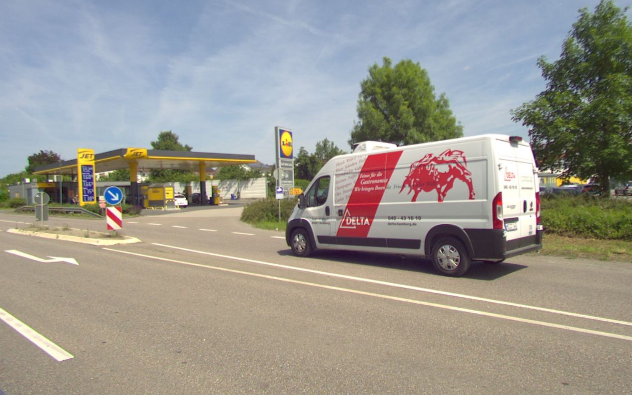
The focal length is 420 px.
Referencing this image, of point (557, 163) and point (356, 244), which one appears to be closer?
point (557, 163)

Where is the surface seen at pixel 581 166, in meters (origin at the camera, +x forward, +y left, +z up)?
(7.36, -4.80, 0.55)

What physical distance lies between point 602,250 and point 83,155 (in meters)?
42.4

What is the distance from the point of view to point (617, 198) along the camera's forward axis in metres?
16.6

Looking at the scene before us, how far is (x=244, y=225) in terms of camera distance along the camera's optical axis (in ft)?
76.9

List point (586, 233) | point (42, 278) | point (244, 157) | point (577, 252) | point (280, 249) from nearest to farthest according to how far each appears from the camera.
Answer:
point (577, 252), point (586, 233), point (42, 278), point (280, 249), point (244, 157)

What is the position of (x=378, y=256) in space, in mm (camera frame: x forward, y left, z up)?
(10158, -1528, -1400)

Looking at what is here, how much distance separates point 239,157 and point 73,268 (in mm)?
42111

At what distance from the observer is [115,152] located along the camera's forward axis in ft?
137

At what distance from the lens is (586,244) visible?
24.5 ft

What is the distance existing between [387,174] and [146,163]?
137ft

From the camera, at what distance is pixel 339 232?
9.25 metres

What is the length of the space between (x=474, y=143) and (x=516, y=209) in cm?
132

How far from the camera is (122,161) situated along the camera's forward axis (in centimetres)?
4272

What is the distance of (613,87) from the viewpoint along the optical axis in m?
16.9

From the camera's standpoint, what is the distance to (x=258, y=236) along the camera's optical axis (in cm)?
1648

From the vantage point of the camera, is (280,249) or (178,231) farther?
(178,231)

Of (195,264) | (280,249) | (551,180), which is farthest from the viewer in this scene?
(280,249)

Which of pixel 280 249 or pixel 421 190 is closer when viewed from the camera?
pixel 421 190

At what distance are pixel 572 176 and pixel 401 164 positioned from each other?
9.65 ft

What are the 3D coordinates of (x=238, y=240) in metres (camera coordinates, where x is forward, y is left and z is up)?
(15.14, 2.79, -1.51)

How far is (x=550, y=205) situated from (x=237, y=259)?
22.4 ft

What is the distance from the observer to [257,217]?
77.8 ft
